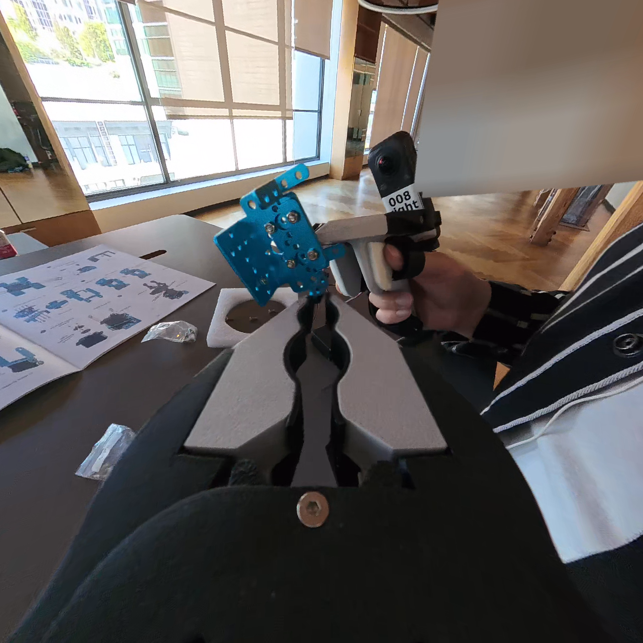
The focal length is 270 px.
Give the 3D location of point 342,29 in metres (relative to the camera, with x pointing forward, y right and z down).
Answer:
(4.572, 0.360, -4.952)

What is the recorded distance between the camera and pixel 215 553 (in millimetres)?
45

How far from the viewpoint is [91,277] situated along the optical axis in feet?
1.432

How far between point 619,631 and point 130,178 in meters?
4.266

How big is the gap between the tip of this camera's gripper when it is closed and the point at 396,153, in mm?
197

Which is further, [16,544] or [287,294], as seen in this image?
[287,294]

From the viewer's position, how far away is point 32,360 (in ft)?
0.955

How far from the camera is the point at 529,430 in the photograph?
191 millimetres

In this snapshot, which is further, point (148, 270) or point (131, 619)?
point (148, 270)

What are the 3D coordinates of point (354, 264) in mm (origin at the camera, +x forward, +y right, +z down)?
(234, 29, -50)

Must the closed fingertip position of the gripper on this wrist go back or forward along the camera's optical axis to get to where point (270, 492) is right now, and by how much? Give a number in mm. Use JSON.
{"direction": "back", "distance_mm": 100}

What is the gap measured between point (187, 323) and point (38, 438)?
16.4cm

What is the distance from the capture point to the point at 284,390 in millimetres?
80

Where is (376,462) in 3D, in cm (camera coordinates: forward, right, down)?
(6.6, 1.4, 3.5)

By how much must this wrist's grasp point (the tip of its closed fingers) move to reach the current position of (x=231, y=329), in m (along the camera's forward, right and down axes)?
(0.191, -0.114, 0.024)

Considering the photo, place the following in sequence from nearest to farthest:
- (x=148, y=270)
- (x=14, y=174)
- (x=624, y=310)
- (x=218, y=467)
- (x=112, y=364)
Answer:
(x=218, y=467) < (x=624, y=310) < (x=112, y=364) < (x=148, y=270) < (x=14, y=174)

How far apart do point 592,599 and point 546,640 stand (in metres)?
0.166

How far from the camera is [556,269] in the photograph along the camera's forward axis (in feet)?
10.097

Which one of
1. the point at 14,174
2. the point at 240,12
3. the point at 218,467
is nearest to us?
the point at 218,467

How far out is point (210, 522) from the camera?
0.159 ft

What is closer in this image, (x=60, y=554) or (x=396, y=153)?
(x=60, y=554)

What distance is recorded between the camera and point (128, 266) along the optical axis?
0.469m

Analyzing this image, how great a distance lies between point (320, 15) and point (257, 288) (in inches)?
253.37

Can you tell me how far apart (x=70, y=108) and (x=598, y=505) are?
4.055 metres

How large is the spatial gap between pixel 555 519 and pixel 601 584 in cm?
2.9

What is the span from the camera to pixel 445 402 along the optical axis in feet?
0.247

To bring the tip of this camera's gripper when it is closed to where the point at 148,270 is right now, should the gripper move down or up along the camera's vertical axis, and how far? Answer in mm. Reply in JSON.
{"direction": "up", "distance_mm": 74}
